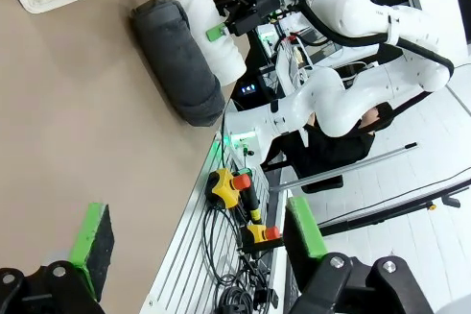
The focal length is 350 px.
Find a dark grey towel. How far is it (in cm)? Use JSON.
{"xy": [160, 24], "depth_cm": 47.5}
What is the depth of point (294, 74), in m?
2.791
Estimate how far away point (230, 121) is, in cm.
112.4
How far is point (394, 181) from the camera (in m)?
2.809
